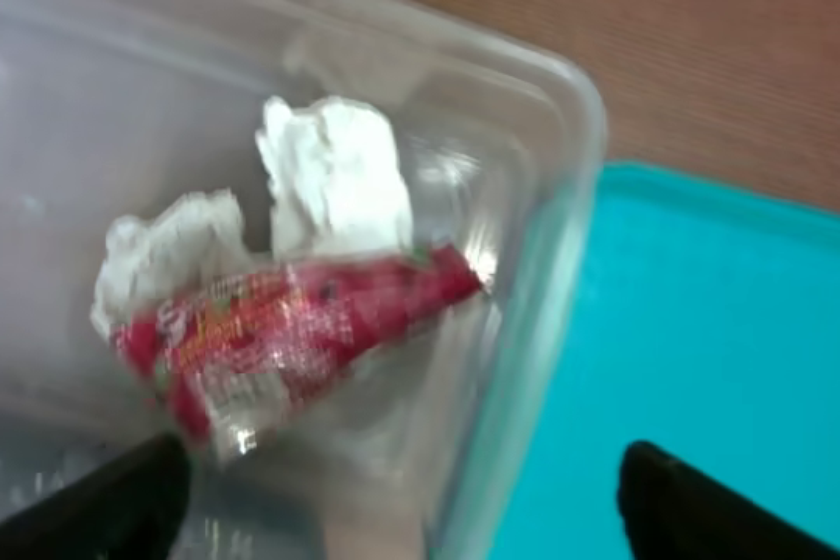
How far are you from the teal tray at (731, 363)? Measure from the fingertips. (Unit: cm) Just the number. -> 23.6
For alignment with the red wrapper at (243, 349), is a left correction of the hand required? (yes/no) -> yes
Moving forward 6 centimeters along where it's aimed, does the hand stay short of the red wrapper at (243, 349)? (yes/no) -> yes
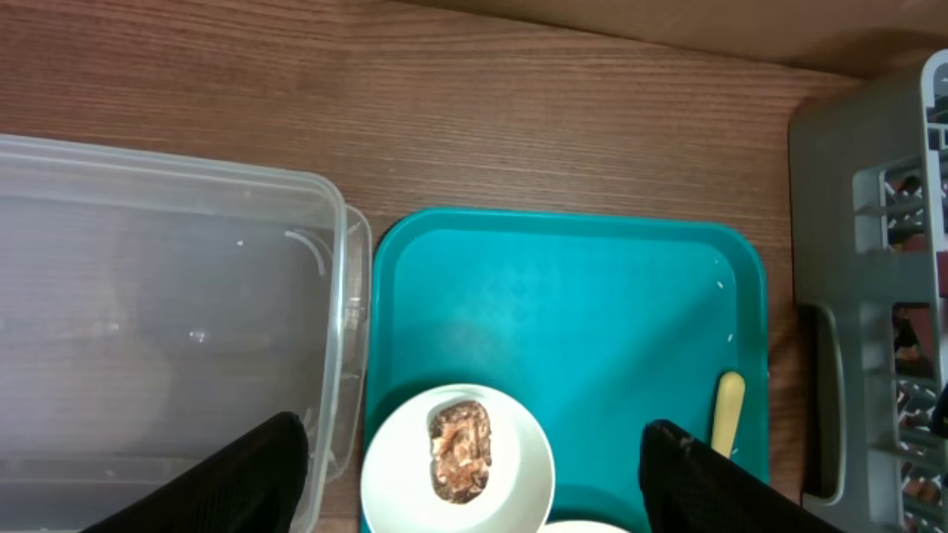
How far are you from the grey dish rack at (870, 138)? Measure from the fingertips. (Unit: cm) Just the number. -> 39.6
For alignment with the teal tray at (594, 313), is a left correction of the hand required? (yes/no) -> no
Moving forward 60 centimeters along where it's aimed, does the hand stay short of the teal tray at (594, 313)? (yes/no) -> no
